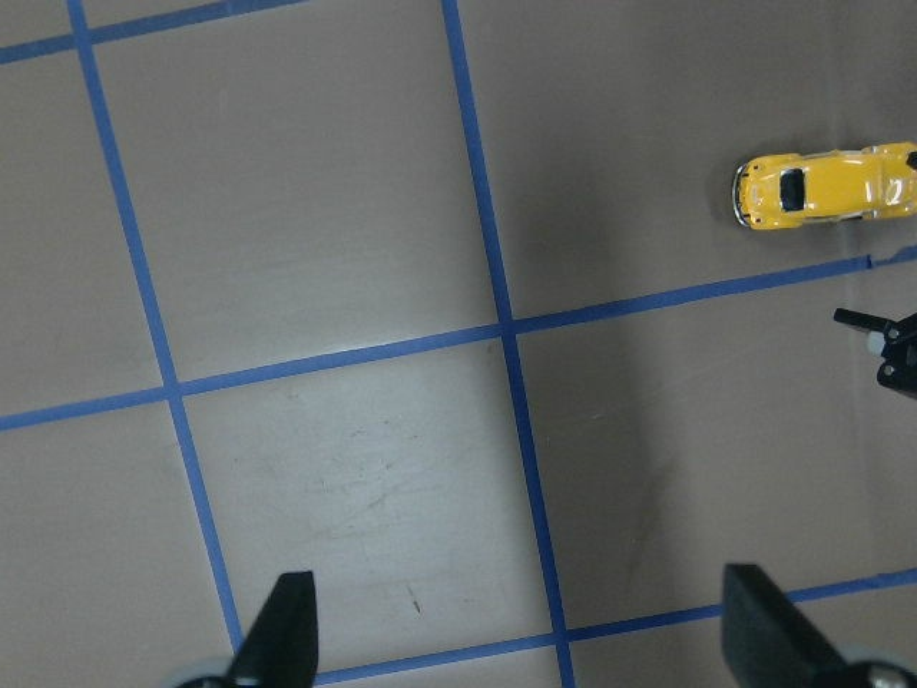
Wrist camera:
The alignment correction needed for the car in the tool frame is 8 in right and 5 in up.
Along the tool axis, the car sits beyond the tool tip by 11 in.
